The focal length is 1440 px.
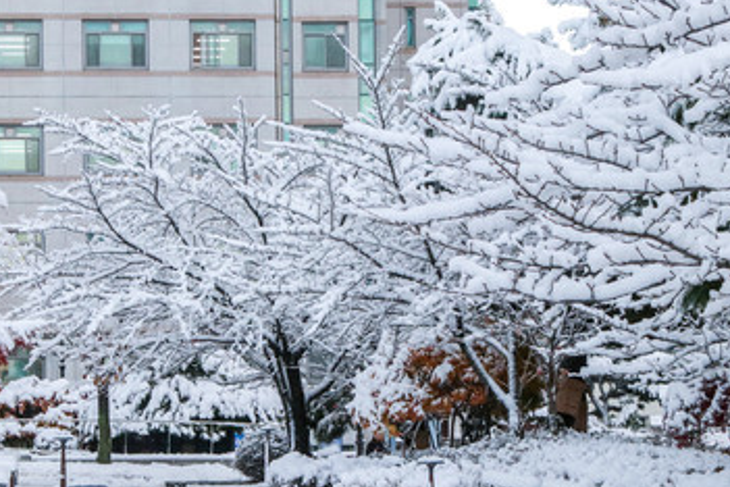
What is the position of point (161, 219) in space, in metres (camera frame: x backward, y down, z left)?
(-27.32, -0.46, 3.87)

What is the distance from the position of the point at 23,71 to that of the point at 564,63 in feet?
143

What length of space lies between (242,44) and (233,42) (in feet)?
0.98

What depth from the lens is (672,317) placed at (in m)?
12.1

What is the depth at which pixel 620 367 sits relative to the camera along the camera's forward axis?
667 inches

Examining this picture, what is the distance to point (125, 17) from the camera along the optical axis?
50.1 meters

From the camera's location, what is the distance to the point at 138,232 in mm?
27803

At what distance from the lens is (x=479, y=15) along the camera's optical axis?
24093 mm

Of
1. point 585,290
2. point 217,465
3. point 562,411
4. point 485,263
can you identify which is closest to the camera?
point 585,290

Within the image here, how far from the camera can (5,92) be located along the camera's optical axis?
49301 mm

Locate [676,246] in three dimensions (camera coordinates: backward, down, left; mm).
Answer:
(-7365, 18, -1559)

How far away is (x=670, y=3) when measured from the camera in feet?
24.6

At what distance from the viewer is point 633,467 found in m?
17.6

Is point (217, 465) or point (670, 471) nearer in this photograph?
point (670, 471)

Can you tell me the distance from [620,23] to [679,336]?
26.3 feet

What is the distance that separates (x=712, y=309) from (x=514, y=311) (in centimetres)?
1269

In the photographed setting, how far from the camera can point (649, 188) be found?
728cm

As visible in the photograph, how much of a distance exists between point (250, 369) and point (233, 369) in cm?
320

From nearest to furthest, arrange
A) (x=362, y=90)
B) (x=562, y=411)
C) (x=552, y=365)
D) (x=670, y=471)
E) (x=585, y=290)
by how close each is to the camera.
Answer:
(x=585, y=290)
(x=670, y=471)
(x=552, y=365)
(x=562, y=411)
(x=362, y=90)

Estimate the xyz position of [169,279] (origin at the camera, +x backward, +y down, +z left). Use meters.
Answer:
(-27.04, 0.68, 3.68)

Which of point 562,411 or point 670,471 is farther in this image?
point 562,411

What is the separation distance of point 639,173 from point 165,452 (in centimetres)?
3820
